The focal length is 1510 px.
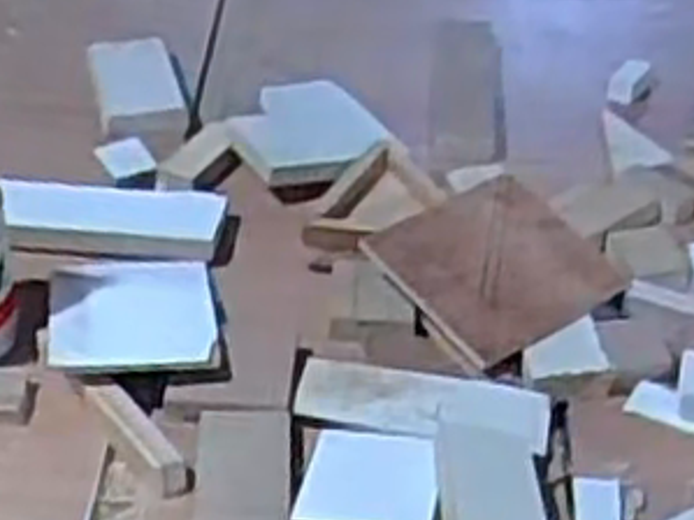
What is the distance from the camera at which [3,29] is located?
1.325 m

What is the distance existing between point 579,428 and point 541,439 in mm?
27

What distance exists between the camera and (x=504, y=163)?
1093 mm

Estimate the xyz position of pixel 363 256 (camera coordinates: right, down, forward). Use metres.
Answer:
(0.010, -0.002, 0.956)

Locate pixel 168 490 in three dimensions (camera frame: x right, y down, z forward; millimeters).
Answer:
(-98, 126, 824)

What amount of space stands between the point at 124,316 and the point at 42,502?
0.529 feet

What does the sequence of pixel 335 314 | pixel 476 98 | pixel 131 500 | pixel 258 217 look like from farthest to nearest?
pixel 476 98 > pixel 258 217 > pixel 335 314 > pixel 131 500

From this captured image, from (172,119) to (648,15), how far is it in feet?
1.399

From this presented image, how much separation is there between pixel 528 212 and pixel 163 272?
0.241 metres

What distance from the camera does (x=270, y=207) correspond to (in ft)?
3.434

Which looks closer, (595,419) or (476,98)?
(595,419)

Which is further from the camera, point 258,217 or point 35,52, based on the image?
point 35,52

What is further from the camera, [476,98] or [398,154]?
[476,98]

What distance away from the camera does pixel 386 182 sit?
1.019m

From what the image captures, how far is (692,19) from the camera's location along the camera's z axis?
1.279 metres

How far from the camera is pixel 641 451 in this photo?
85.9 centimetres

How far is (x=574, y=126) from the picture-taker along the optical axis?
1147 mm

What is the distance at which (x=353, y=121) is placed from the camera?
1.092 metres

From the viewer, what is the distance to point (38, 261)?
989 millimetres

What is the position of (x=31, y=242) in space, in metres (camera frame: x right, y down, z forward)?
(-0.208, -0.011, 0.994)

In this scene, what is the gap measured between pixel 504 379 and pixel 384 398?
74 mm

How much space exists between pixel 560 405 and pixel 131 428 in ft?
0.815

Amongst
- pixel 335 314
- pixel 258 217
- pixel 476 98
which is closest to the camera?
pixel 335 314
